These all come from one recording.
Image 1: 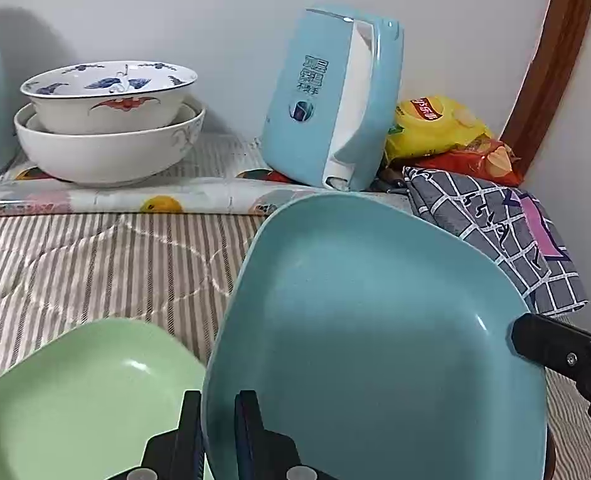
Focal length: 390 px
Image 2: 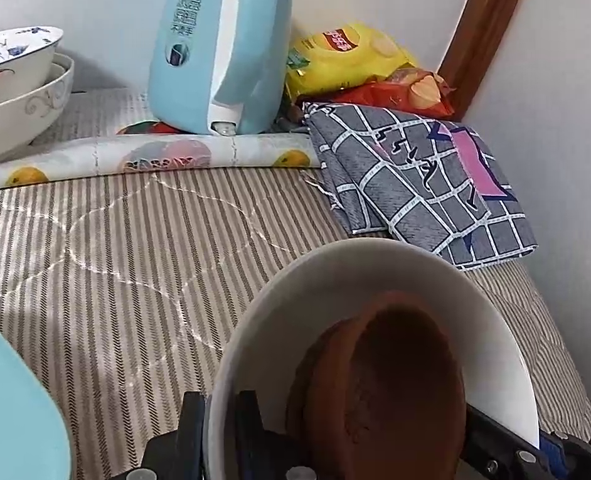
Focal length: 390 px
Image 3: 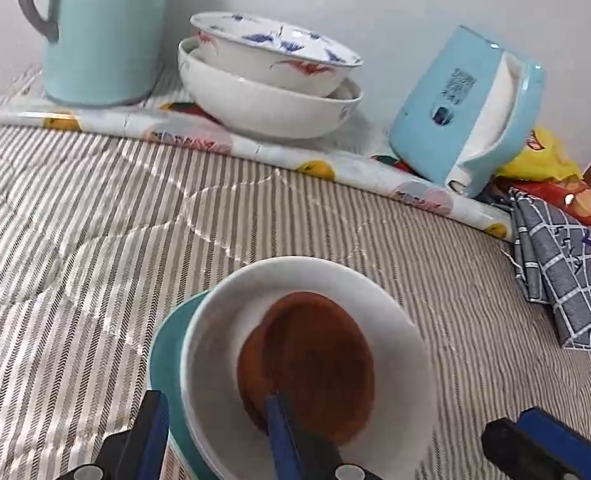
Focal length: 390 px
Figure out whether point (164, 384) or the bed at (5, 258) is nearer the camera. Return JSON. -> {"estimate": "point (164, 384)"}
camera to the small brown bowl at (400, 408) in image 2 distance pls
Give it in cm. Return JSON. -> {"estimate_cm": 12.6}
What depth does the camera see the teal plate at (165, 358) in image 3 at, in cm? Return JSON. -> {"estimate_cm": 17.3}
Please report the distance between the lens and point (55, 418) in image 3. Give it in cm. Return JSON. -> {"estimate_cm": 16.0}
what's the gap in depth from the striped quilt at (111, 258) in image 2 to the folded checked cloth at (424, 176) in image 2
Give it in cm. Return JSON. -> {"estimate_cm": 13.5}
